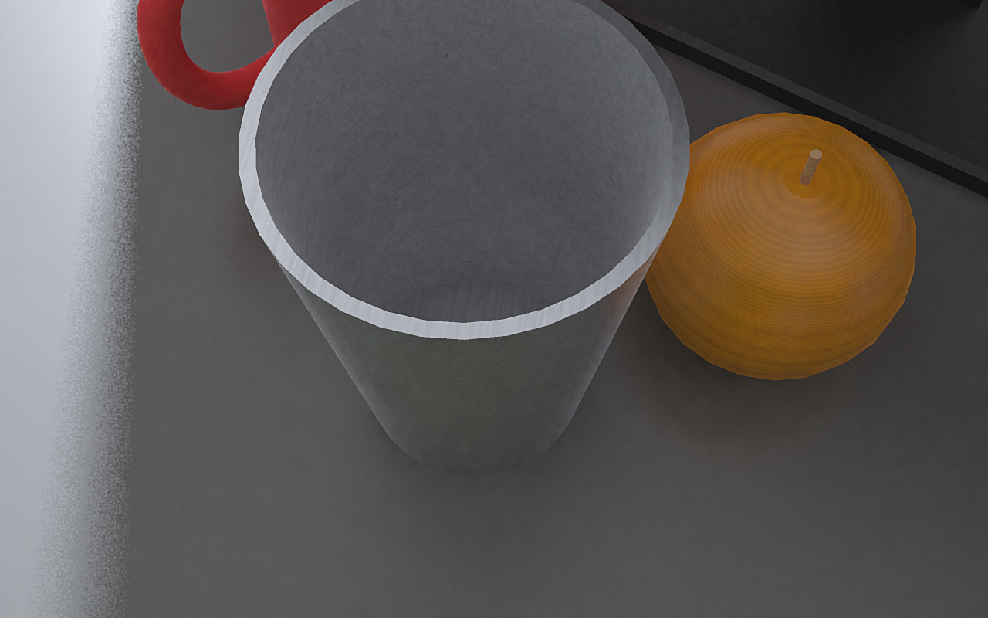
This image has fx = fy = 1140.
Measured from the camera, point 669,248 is 0.263 m away.
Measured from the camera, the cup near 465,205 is 0.277 m away.
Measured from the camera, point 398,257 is 0.283 m away.
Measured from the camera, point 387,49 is 0.229 m away.
